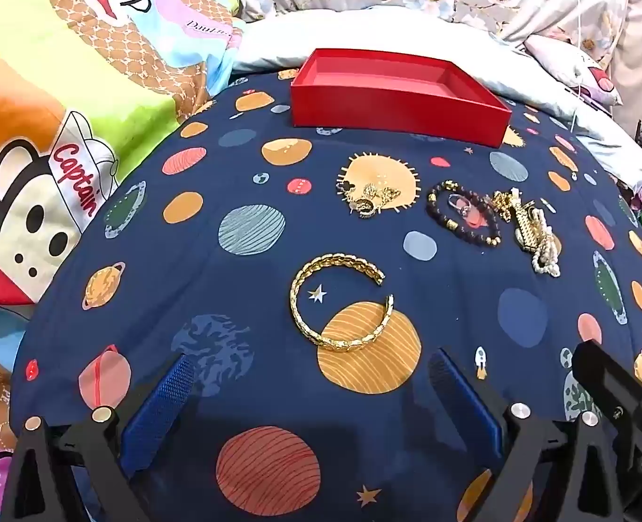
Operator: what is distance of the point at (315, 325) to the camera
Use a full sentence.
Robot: The z-distance from the camera to the point at (315, 325) is 15.4 centimeters.
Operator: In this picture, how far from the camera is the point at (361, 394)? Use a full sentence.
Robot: The camera's distance to the point at (361, 394) comes out to 13.0 centimeters.
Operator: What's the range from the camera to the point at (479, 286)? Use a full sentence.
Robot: The range from the camera to the point at (479, 286) is 16.7 centimeters.
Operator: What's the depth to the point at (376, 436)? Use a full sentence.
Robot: From the lens, the point at (376, 436) is about 11.7 centimeters away.
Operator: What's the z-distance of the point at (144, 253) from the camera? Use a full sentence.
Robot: The point at (144, 253) lies at roughly 18.6 centimeters from the camera.
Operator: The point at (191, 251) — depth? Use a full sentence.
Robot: In camera coordinates, the point at (191, 251) has a depth of 18.6 centimeters.
